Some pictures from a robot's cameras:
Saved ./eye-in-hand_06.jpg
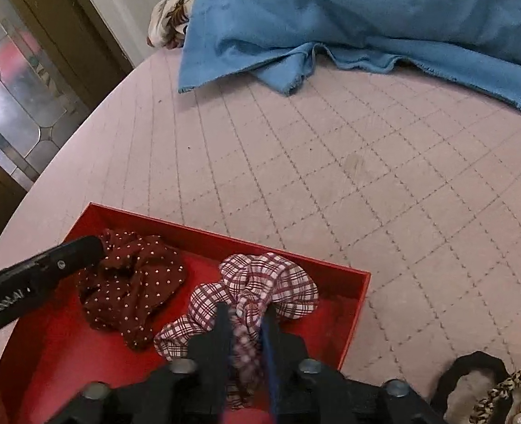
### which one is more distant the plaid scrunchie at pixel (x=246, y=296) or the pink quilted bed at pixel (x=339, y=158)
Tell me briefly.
The pink quilted bed is further away.

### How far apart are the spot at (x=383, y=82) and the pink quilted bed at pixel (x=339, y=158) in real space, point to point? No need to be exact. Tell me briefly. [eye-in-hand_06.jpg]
Straight line: 14 centimetres.

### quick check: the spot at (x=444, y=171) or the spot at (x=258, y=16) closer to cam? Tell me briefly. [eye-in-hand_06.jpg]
The spot at (x=444, y=171), I think.

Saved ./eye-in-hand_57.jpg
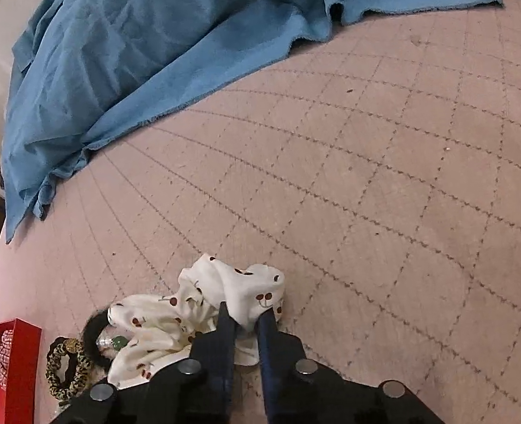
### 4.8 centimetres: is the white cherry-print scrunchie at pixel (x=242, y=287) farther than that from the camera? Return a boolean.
True

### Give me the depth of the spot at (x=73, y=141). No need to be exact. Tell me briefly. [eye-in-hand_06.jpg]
I'd say 48 centimetres.

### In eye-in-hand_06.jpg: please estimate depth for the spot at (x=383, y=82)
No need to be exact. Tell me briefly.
Maybe 29 centimetres.

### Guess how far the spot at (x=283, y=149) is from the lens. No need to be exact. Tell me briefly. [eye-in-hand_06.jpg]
Estimated at 25 centimetres.

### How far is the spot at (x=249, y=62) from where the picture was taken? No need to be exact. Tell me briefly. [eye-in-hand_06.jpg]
The spot at (x=249, y=62) sits about 35 centimetres away.

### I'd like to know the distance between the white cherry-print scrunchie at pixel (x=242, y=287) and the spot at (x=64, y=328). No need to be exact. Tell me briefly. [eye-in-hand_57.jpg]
They're about 23 centimetres apart.

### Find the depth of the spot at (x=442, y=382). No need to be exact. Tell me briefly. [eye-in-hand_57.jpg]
Close to 8 centimetres.

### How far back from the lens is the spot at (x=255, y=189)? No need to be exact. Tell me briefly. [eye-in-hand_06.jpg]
Somewhere near 23 centimetres.

